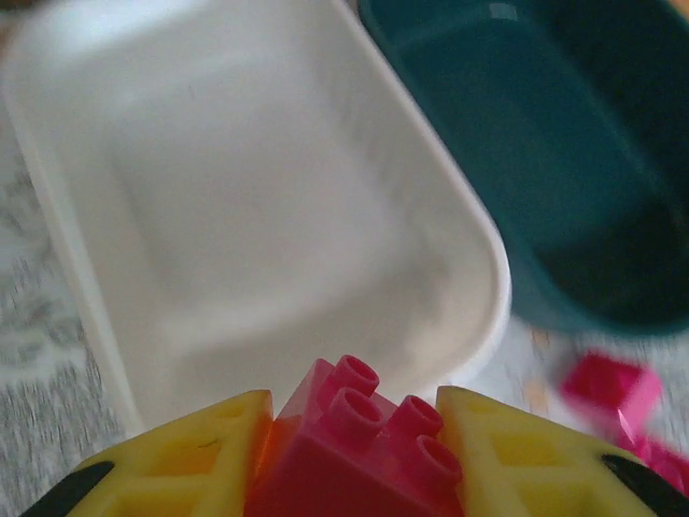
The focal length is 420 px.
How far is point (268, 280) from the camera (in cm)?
22.9
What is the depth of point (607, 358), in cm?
21.2
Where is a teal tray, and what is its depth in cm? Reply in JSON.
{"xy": [556, 99], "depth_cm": 28.2}
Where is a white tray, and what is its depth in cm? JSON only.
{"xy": [259, 212], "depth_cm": 24.0}
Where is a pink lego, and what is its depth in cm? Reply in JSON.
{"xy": [616, 393], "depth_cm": 19.5}
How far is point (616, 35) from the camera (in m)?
0.257
